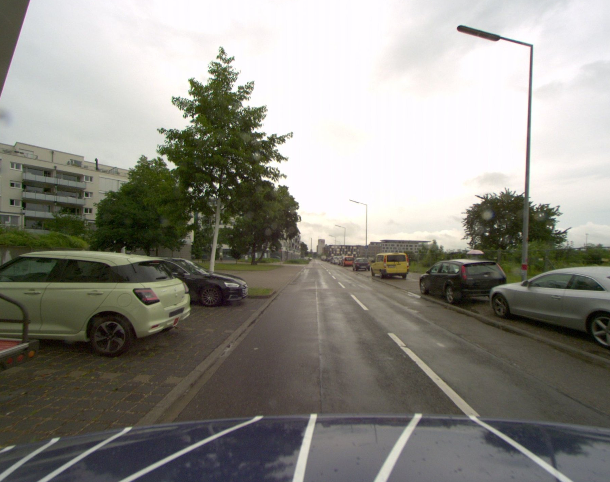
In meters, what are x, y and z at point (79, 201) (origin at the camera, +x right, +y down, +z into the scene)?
(-37.06, -6.27, 52.64)

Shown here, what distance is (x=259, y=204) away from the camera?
1213cm

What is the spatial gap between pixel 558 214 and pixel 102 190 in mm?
72765

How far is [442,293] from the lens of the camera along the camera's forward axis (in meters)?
11.3

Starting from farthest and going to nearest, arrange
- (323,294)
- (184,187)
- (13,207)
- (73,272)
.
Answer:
(13,207) > (323,294) > (184,187) > (73,272)

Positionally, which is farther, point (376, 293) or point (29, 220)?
point (29, 220)

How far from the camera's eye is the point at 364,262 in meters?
35.1

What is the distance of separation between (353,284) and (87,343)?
49.6ft

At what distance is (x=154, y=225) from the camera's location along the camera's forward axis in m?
43.3

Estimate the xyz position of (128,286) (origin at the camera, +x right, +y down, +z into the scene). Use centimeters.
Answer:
(-260, 68, 461)

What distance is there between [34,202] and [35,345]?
61.2 meters

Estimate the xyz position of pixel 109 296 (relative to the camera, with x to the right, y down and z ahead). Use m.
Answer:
(-2.84, 0.81, 4.54)

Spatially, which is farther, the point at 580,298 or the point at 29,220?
the point at 29,220

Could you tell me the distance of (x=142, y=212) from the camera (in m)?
39.3

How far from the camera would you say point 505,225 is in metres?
40.9

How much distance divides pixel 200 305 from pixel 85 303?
4604mm

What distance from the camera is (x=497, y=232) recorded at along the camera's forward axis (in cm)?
4316

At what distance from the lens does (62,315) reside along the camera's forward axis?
439 centimetres

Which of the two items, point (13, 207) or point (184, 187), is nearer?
point (184, 187)

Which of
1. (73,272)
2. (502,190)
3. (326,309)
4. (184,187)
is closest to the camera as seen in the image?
(73,272)

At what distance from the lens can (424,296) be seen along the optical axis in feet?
42.9

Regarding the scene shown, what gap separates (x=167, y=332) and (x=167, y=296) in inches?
23.5

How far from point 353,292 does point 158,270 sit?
9730 millimetres
